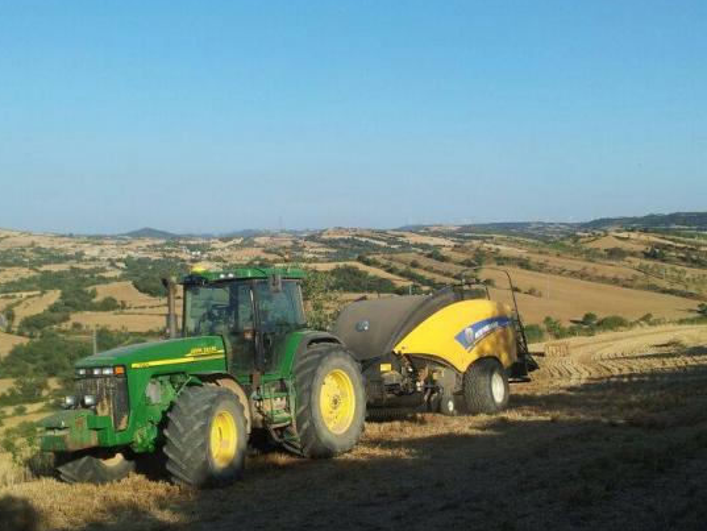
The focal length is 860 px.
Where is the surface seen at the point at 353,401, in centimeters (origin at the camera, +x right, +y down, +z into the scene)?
(0, 171, 1092)

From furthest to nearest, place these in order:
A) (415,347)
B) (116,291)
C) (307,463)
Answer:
(116,291)
(415,347)
(307,463)

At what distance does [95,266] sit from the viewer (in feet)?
254

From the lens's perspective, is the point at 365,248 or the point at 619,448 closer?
the point at 619,448

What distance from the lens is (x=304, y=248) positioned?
32.6 metres

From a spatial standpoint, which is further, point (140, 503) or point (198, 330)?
point (198, 330)

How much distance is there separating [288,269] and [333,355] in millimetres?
1206

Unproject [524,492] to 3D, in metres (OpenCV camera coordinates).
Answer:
(1.47, 1.94, 7.41)

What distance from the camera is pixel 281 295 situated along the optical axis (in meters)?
10.6

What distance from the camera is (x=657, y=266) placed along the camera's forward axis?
193 feet

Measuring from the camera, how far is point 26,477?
10.3 m

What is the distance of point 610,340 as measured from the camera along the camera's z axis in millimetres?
28649

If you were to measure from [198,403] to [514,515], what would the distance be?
11.5 ft

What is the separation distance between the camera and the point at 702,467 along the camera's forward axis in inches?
303

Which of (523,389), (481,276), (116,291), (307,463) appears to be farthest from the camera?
(116,291)

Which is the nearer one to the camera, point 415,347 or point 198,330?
point 198,330

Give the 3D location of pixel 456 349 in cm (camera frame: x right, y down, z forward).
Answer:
(162, 133, 1364)

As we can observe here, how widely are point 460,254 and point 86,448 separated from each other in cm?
4832

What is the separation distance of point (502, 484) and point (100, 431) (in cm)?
400

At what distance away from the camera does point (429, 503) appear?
23.9ft

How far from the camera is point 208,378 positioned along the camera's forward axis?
9577mm

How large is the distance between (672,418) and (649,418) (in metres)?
0.33

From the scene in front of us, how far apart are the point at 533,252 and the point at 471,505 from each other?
5913 centimetres
